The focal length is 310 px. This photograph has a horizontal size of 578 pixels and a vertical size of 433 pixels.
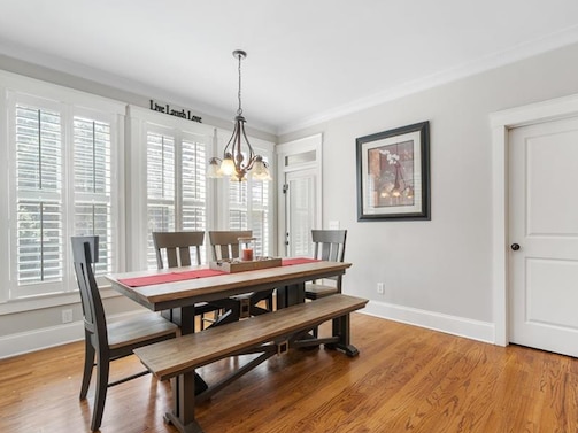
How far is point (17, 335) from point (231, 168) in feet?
7.76

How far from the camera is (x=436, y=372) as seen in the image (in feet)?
7.40

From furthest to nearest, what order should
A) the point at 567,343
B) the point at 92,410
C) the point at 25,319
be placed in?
the point at 25,319
the point at 567,343
the point at 92,410

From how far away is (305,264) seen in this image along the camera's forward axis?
279cm

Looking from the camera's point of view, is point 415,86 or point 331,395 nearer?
point 331,395

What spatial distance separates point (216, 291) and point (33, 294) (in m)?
2.05

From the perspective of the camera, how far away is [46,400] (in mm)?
2083

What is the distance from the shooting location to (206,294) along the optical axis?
1.94 meters

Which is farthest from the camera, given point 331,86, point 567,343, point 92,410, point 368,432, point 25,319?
point 331,86

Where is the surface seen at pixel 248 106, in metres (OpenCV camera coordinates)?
(-0.51, -1.44, 4.16)

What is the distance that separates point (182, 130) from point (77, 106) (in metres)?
1.03

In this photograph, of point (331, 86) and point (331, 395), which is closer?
point (331, 395)

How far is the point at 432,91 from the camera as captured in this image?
3202mm

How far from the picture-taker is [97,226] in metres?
3.27

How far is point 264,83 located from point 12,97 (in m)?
2.22

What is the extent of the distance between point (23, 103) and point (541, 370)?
4.81 m

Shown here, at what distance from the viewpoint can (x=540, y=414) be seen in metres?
1.71

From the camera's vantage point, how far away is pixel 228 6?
89.5 inches

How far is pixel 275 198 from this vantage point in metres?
5.03

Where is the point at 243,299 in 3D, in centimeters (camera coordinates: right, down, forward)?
(-36, 67, 253)

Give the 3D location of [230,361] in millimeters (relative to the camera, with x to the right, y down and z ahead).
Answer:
(-468, 1183, 2562)

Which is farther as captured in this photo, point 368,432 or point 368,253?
point 368,253

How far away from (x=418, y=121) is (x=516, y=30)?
3.64 ft
